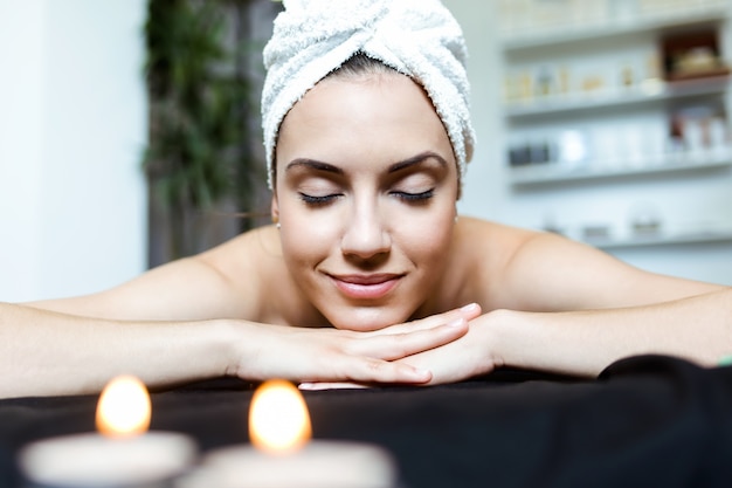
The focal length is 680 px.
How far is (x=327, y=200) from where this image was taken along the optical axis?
3.83ft

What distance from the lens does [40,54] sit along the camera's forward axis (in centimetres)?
255

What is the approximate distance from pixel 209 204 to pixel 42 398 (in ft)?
9.50

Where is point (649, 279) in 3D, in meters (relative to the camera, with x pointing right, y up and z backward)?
(0.53, -0.06, -1.27)

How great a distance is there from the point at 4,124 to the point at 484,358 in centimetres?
217

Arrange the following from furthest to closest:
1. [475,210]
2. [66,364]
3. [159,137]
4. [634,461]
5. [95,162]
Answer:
[475,210] → [159,137] → [95,162] → [66,364] → [634,461]

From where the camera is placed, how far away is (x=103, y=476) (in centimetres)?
31

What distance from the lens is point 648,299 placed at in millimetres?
1240

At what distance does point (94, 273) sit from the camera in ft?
9.25

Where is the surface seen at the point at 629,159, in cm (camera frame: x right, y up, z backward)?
(159, 51, -413)

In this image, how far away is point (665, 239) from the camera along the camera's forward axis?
157 inches

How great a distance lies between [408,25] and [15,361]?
0.84 metres

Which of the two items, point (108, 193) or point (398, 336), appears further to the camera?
point (108, 193)

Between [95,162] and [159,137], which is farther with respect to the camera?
[159,137]

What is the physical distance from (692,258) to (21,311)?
3.98m

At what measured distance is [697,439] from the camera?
0.44 meters

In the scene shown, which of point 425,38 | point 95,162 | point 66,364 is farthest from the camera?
point 95,162

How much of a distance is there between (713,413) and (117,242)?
2.84 metres

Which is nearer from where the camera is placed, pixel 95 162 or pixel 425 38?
pixel 425 38

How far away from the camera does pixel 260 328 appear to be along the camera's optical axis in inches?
41.6

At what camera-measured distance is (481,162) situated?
4.52 m

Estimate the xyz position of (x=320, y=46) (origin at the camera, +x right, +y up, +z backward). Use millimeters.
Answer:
(-79, 349, -1206)

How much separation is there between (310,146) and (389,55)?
211 mm
